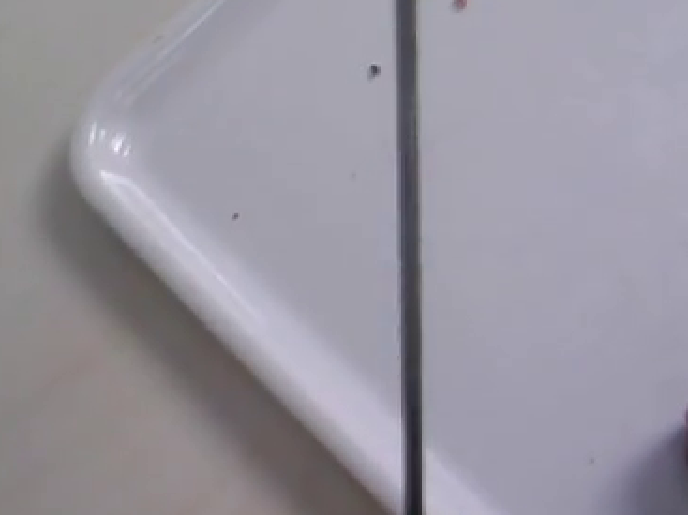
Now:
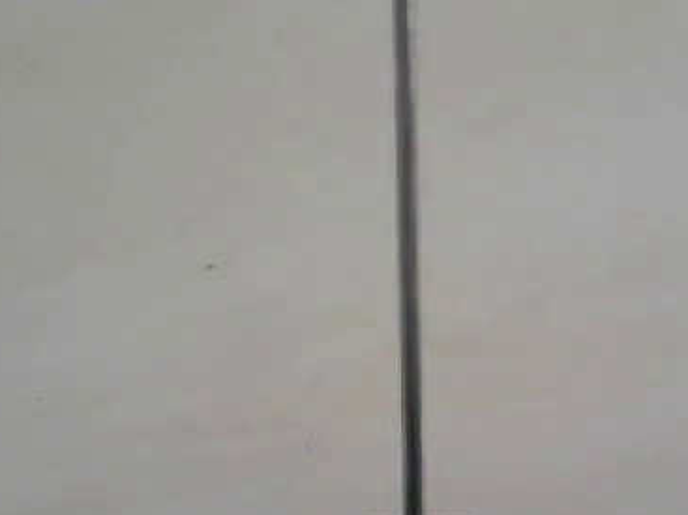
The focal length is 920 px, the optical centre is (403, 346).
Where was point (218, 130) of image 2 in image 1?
out of view
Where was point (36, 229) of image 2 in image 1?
out of view
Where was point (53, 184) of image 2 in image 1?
out of view
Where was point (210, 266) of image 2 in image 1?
out of view
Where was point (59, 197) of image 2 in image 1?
out of view
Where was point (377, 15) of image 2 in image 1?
out of view
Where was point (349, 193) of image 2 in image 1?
out of view
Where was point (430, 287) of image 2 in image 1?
out of view
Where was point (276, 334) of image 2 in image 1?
out of view
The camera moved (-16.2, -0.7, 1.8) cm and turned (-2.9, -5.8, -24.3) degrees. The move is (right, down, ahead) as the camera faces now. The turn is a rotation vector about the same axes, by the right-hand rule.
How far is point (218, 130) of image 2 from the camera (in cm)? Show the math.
Match in image 1: out of view, so can't triangulate
Depth ≈ 27.6 cm
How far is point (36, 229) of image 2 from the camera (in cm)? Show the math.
Match in image 1: out of view, so can't triangulate
Depth ≈ 27.1 cm
